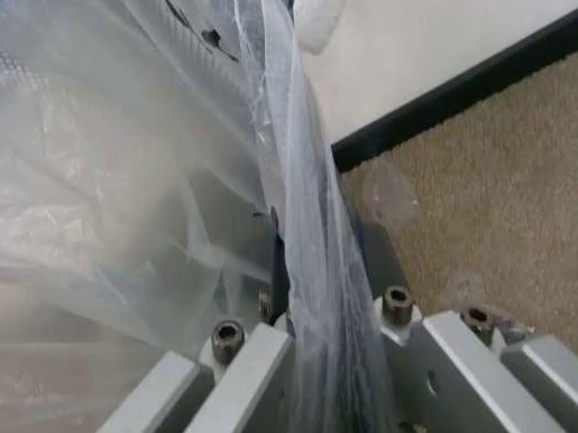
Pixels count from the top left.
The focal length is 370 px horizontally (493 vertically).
Q1. In the actual world, point <525, 287> is how far from point <497, 151> in centimeters? No need to be exact.
A1. 15

Q2. If I'm looking through this camera, how far away is point <525, 287> in centimeters? No need to be exact.
A2. 42

Q3. Tell which is farther away: point <5, 204> or point <382, 48>.
A3. point <382, 48>

Q4. Which is more close to camera, point <372, 75> or point <525, 300>?
A4. point <525, 300>

Q5. Point <382, 48> and point <566, 272>: distance in centimeters? No need to be exact.
A5. 29

Q6. Give me the depth of point <566, 272>. Give it in centimeters. No need to be exact.
A6. 41

